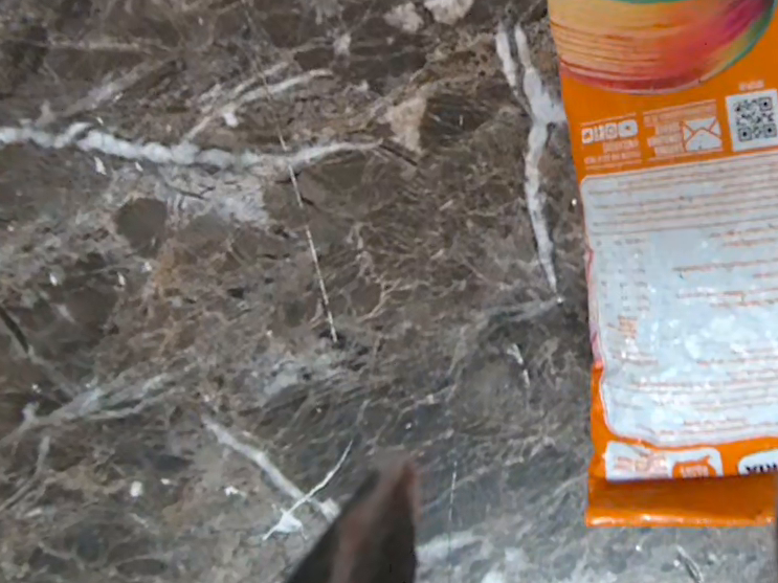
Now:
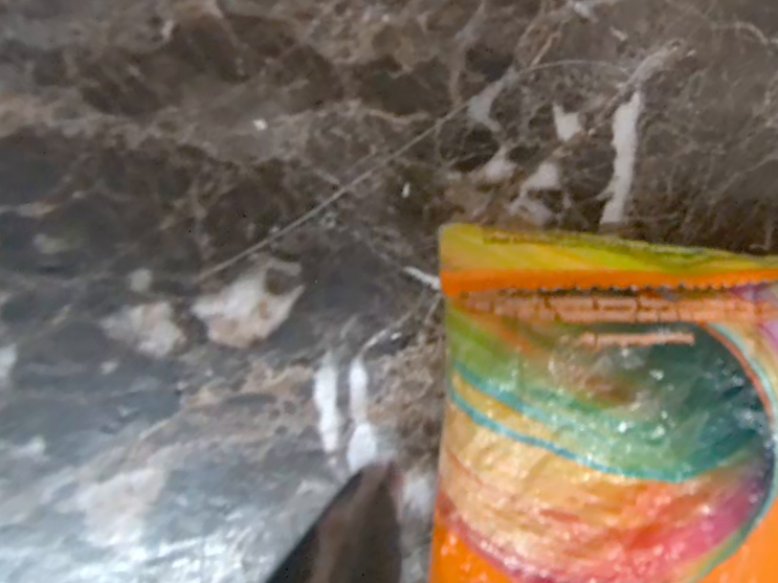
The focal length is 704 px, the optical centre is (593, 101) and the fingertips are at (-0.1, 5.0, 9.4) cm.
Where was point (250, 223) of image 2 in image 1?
out of view
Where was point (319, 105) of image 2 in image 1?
out of view
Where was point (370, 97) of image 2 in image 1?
out of view
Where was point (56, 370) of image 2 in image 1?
[367, 43]
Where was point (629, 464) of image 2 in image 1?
out of view
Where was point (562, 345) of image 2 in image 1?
out of view
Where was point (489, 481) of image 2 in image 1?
[570, 26]
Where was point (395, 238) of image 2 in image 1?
out of view
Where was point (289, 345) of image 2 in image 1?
[477, 20]
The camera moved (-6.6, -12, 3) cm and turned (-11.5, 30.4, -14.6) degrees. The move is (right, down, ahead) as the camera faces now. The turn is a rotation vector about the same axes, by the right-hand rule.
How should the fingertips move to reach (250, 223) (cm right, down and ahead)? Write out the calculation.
Same point in image 1: out of view, so can't triangulate
Depth ≈ 11.9 cm
Right of the camera ≈ -5.8 cm
Down from the camera ≈ 1.9 cm
From the fingertips = (right, down, depth) − fingertips = (-5.8, 1.9, 11.9) − (-0.1, 5.0, 9.4) = (-5.7, -3.1, 2.5) cm
Is that point where the fingertips would close? no
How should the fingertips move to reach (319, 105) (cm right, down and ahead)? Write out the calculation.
Same point in image 1: out of view, so can't triangulate
Depth ≈ 12.1 cm
Right of the camera = (x − centre x) × depth / focal length = (319 − 593) × 12.1 / 704 = -4.7 cm
Down from the camera = (y − centre y) × depth / focal length = (105 − 101) × 12.1 / 704 = 0.1 cm
From the fingertips = (right, down, depth) − fingertips = (-4.7, 0.1, 12.1) − (-0.1, 5.0, 9.4) = (-4.6, -4.9, 2.7) cm
Is that point where the fingertips would close? no
